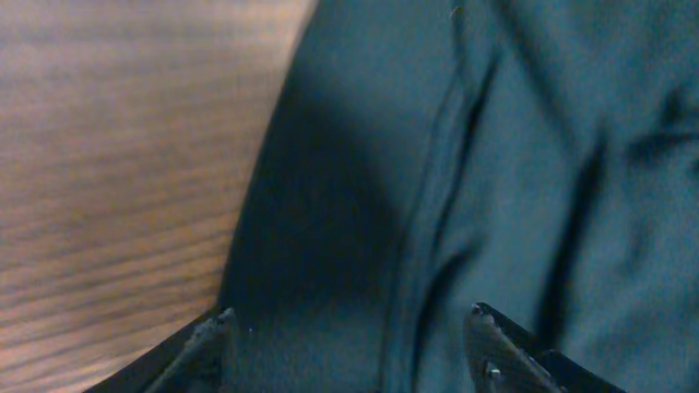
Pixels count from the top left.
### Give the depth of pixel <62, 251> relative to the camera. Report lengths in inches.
Maybe 4.2 in.

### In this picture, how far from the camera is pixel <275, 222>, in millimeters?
The depth is 121 mm.

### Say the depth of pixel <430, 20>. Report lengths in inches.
The depth is 5.5 in.

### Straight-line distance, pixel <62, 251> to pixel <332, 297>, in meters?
Roughly 0.086 m.

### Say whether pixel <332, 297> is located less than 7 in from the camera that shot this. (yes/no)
Yes

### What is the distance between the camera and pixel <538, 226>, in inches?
That's 5.9 in.

